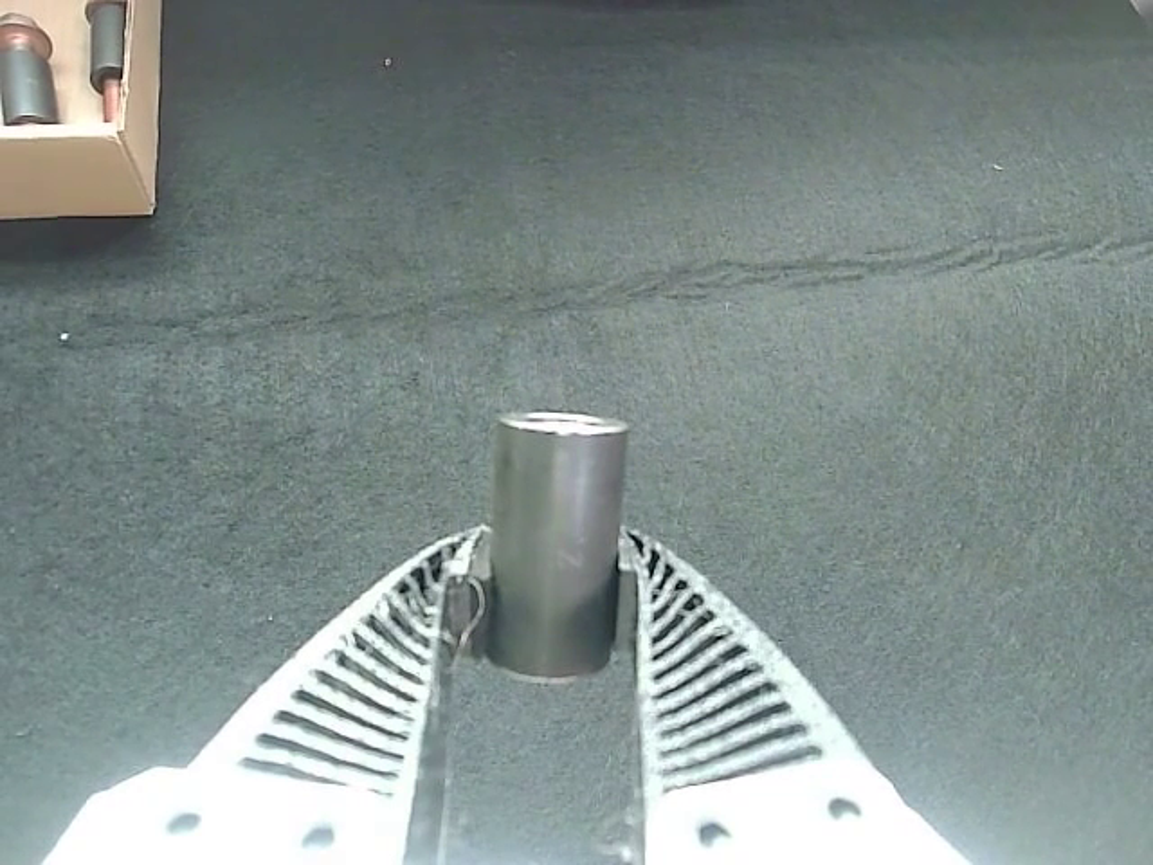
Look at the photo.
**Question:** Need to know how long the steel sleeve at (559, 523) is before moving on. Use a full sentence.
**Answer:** Based on the photo, the length of the steel sleeve at (559, 523) is estimated at 3.8 centimeters.

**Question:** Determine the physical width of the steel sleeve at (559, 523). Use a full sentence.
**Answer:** To fit around the steel sleeve at (559, 523), the fingers should spread 1.8 centimeters.

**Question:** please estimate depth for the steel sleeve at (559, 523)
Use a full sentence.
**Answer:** From the viewpoint of this photo, the steel sleeve at (559, 523) is 11.5 centimeters away.

